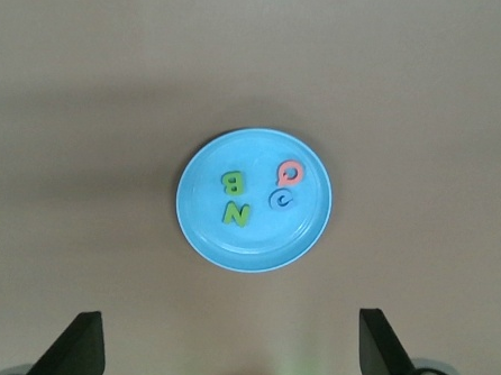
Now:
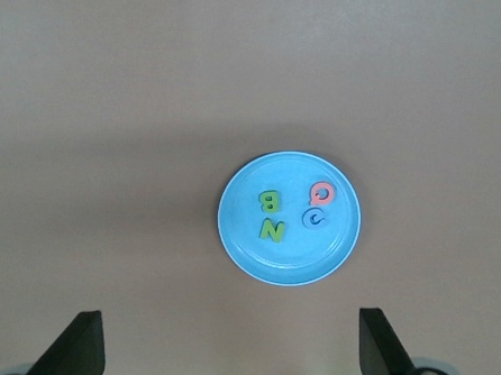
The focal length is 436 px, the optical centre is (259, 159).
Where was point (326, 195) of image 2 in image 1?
[294, 175]
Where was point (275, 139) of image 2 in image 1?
[238, 115]
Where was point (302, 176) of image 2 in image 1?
[269, 155]
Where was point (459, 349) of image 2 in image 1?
[426, 324]
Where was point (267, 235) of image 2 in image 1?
[231, 219]
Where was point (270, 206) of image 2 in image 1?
[233, 188]
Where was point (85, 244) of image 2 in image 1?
[23, 236]
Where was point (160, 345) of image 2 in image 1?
[115, 339]
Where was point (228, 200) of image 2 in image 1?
[187, 183]
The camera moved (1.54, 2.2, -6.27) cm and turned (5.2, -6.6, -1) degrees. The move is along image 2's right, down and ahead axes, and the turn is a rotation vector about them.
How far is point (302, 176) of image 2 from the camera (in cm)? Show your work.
Same point in image 1: (269, 155)
Lens distortion: small
Without the rotation = (269, 155) rotated by (-5.2, 6.6, 1) degrees = (319, 195)
Shift in y = 195 − 176 = 19 px
Pixels from centre = 195 − 159 = 36 px
Depth = (focal length × move down − pixels from centre × move ahead) ÷ shift = (436 × 2.2 − 36 × (-6.27)) ÷ 19 = (959.2 − (-225.72)) ÷ 19 = 1184.92 ÷ 19 = 62.4 cm
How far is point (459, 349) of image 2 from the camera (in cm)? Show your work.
Same point in image 1: (426, 324)
Lens distortion: small
Without the rotation = (426, 324) rotated by (-5.2, 6.6, 1) degrees = (491, 385)
Shift in y = 385 − 349 = 36 px
Pixels from centre = 385 − 159 = 226 px
Depth = (focal length × move down − pixels from centre × move ahead) ÷ shift = (436 × 2.2 − 226 × (-6.27)) ÷ 36 = (959.2 − (-1417.02)) ÷ 36 = 2376.22 ÷ 36 = 66.0 cm
